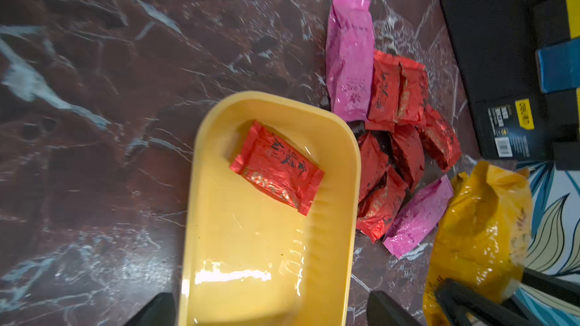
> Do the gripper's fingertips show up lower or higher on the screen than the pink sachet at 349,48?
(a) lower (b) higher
(a) lower
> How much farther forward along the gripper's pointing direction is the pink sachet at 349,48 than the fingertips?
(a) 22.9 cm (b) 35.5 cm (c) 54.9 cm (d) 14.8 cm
(a) 22.9 cm
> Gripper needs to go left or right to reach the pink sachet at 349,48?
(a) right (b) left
(a) right
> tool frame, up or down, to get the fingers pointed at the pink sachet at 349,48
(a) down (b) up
(b) up
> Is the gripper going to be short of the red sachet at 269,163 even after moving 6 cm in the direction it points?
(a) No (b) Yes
(b) Yes
